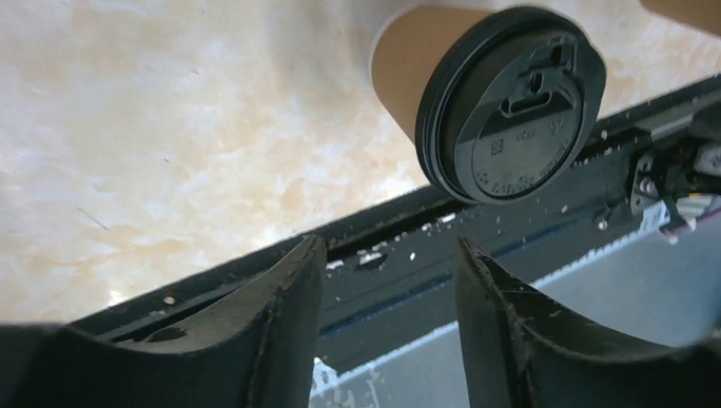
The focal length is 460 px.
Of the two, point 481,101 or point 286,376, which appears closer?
point 286,376

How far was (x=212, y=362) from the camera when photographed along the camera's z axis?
5.6 centimetres

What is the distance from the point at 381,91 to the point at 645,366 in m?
0.22

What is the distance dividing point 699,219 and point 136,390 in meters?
0.59

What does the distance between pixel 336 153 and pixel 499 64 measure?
13.5 centimetres

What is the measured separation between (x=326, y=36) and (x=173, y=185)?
0.12 m

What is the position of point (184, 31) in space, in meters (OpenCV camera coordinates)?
(-0.083, -0.082, 0.216)

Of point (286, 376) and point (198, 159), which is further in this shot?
point (198, 159)

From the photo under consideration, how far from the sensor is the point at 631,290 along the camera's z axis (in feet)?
1.67

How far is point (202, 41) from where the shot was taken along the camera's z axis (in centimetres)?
22.1

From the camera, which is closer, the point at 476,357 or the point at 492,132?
the point at 476,357

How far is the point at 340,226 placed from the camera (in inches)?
12.47

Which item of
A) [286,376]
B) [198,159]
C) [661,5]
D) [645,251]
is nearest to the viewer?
[286,376]

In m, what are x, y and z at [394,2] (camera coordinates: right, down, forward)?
(0.019, -0.111, 0.245)

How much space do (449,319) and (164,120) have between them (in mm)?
282

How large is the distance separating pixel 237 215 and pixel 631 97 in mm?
317

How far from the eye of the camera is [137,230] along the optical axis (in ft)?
0.86

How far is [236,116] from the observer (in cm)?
24.7

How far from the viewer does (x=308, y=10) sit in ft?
0.76

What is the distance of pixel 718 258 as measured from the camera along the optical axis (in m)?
0.56

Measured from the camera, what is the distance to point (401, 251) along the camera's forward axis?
343 mm

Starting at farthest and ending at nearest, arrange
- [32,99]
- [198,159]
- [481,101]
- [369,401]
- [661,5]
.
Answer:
[369,401] > [661,5] > [198,159] > [32,99] > [481,101]

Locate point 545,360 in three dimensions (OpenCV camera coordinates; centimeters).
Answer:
(2.5, 2.1, 6.1)
